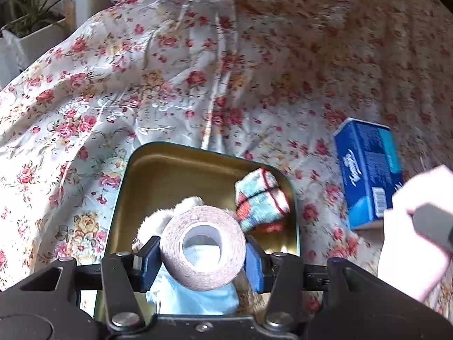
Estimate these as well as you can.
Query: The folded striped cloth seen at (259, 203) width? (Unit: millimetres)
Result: Roughly 58 millimetres.
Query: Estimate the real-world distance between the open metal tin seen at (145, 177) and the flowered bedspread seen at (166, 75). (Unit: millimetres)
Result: The distance is about 151 millimetres.
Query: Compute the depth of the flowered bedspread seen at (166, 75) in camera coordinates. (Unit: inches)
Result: Somewhere near 13.5 inches.
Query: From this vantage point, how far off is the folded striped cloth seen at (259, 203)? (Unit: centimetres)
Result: Close to 27.5 centimetres.
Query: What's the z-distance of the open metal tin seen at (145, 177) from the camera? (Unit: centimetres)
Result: The camera is 29.7 centimetres from the open metal tin seen at (145, 177).
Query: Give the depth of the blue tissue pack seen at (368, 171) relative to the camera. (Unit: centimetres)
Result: Estimated at 30.6 centimetres.
